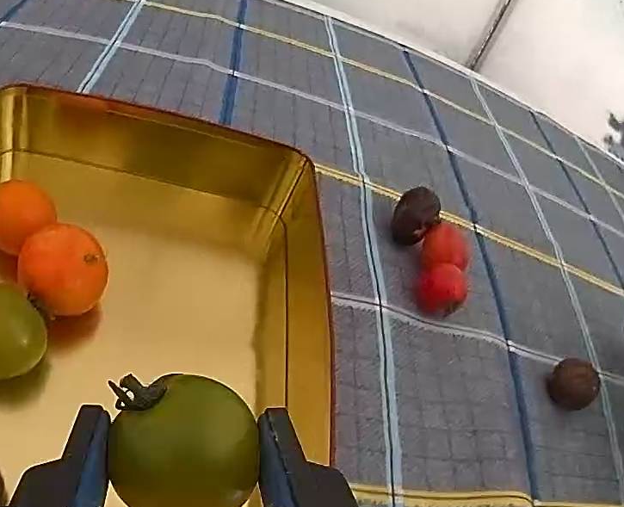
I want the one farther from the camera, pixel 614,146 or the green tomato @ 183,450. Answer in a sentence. Of pixel 614,146 and the green tomato @ 183,450, the more remote from the camera is pixel 614,146.
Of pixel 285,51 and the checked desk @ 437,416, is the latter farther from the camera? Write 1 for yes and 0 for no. 0
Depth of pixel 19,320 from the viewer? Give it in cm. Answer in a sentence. The scene depth at pixel 19,320 is 17.6 cm.
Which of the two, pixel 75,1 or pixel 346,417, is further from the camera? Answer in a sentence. Given pixel 75,1 and pixel 346,417, the farther one from the lens is pixel 75,1.
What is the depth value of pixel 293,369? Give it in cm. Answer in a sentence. The scene depth at pixel 293,369 is 23.7 cm.
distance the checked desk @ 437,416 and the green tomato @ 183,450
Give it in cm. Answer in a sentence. The checked desk @ 437,416 and the green tomato @ 183,450 are 20.2 cm apart.
